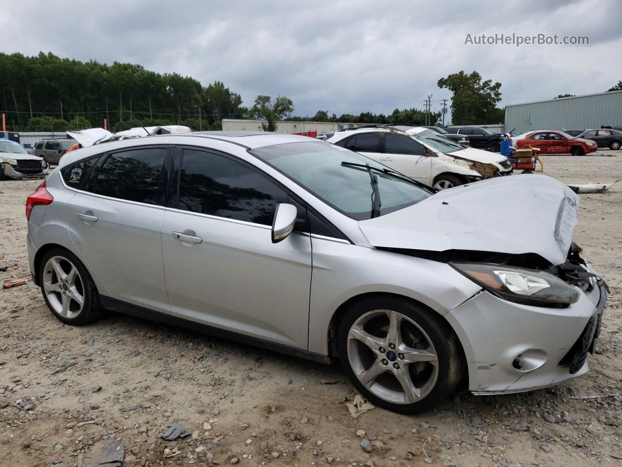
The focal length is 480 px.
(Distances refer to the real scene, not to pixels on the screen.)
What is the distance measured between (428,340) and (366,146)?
8.72 m

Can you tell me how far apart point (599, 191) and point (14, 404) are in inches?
508

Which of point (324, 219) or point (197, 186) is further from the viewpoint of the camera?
point (197, 186)

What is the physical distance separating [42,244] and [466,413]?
11.7 feet

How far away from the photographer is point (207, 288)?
3.26m

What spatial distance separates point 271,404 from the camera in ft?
9.68

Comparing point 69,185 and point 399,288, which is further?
point 69,185

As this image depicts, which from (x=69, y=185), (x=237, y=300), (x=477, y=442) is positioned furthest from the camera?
(x=69, y=185)

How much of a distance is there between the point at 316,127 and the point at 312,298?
5961 cm

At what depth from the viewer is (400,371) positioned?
2711 millimetres

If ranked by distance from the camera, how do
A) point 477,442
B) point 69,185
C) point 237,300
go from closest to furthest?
point 477,442, point 237,300, point 69,185

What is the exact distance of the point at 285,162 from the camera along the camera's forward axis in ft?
10.9

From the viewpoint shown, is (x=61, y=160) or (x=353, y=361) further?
(x=61, y=160)

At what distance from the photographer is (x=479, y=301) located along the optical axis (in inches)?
95.7

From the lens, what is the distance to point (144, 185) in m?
3.62

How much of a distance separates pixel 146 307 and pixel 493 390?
250 cm

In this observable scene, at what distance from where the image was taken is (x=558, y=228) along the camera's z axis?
2.96m

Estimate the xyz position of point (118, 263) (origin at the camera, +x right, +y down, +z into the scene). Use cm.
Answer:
(-146, 23, 366)

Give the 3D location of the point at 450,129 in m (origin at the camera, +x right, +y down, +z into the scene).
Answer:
(9.78, -7.32, 33.72)

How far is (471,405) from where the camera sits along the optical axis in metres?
2.87

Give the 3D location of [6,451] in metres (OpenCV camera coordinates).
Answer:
(-1.64, 1.17, 2.59)

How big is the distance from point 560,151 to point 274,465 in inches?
1218

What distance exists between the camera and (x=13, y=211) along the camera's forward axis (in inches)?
427
